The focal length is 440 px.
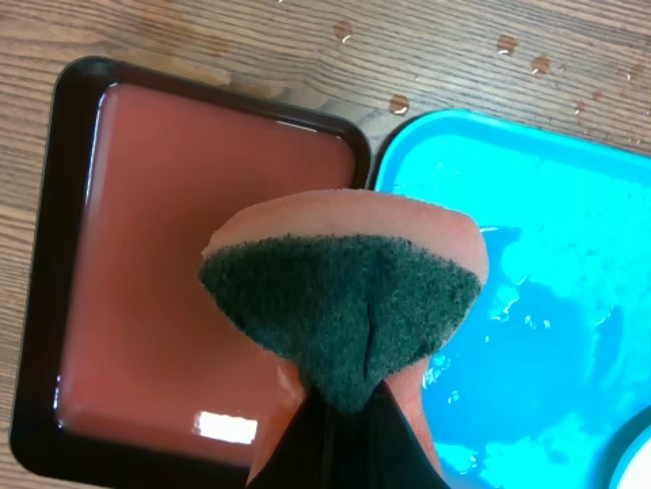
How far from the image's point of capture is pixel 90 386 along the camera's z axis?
326mm

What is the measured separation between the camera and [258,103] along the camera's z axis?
0.287 m

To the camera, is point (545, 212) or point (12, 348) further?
point (12, 348)

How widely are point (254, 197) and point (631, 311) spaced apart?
28.5 cm

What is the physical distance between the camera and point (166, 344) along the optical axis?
32.0cm

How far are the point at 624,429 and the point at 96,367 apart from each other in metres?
0.400

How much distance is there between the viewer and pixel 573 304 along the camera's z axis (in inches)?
12.25

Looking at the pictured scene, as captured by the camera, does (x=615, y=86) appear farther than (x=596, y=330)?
No

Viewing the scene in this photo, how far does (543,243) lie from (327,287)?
10.72 inches

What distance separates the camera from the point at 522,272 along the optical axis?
0.308 metres

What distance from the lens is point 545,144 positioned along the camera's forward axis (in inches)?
11.25

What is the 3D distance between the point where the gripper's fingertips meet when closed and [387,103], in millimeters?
239

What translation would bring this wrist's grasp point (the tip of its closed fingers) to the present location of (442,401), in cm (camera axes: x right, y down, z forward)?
(8.4, 8.4, 23.1)

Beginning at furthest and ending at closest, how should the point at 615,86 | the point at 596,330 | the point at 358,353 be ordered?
the point at 596,330, the point at 615,86, the point at 358,353

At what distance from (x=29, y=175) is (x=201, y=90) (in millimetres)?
134

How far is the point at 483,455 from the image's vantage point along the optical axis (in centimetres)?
33.4

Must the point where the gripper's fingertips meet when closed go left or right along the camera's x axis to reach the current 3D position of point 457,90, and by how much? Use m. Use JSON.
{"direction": "right", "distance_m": 0.085}

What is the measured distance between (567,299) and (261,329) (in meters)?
0.295

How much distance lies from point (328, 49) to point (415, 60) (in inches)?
2.27

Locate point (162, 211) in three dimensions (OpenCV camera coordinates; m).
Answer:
(-0.110, -0.022, 0.304)

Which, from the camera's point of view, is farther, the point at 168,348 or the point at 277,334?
the point at 168,348

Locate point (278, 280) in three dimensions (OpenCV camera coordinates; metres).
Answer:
(-0.009, 0.007, 0.083)

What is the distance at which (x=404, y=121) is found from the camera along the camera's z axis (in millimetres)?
295

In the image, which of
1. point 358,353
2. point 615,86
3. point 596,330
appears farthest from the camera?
point 596,330

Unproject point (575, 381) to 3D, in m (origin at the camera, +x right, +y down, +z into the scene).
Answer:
(0.189, 0.103, 0.321)

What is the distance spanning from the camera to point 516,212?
11.87 inches

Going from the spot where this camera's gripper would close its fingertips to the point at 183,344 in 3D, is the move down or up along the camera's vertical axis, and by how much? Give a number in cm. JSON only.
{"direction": "down", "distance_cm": 3.7}
